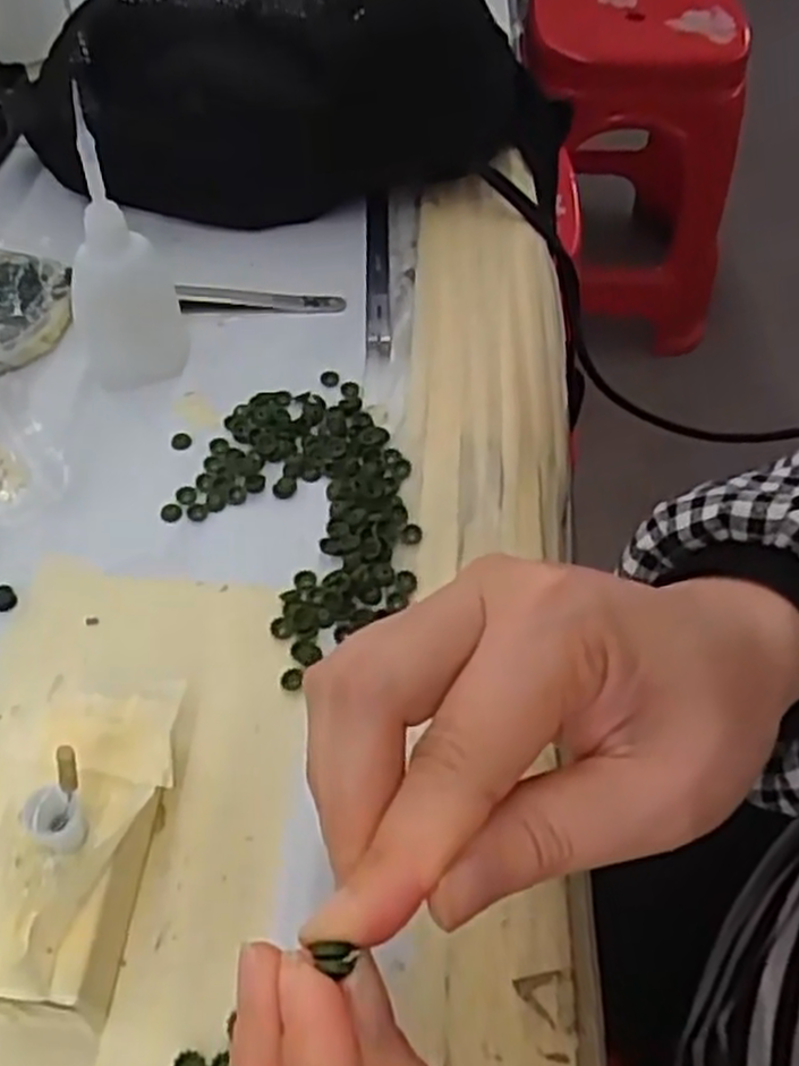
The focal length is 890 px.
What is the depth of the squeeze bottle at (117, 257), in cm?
36.6
